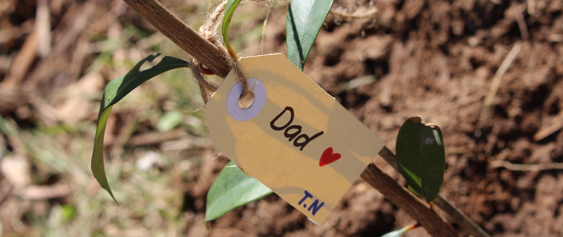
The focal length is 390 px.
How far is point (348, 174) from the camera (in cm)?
17.1
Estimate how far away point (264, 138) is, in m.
0.158
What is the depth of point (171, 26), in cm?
13.3
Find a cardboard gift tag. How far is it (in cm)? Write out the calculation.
Location: (290, 135)
Edges: (223, 82), (351, 184)
Span in pixels = sqrt((351 - 223)**2 + (184 - 82)**2) = 164 px
Actual span ~ 6.8 cm
Distance from the camera = focal length * actual span / span in pixels = 390 * 6.8 / 164 = 16.2 cm
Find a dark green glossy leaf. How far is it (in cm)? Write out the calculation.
Location: (117, 95)
Edges: (92, 172), (155, 53)
Span in pixels = sqrt((155 - 92)**2 + (172 - 53)**2) = 135 px
Actual span ~ 5.1 cm
Distance from the camera = focal length * actual span / span in pixels = 390 * 5.1 / 135 = 14.7 cm
